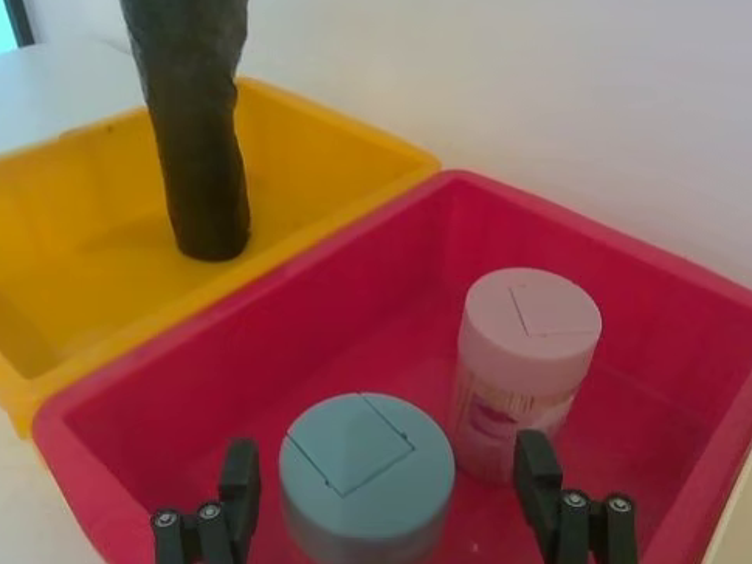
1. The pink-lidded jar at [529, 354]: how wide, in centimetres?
About 4.4 cm.
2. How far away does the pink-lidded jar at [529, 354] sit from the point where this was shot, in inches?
About 8.0 in.
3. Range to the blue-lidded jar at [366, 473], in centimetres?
About 16.4 cm.
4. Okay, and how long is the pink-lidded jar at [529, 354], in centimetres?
About 8.7 cm.
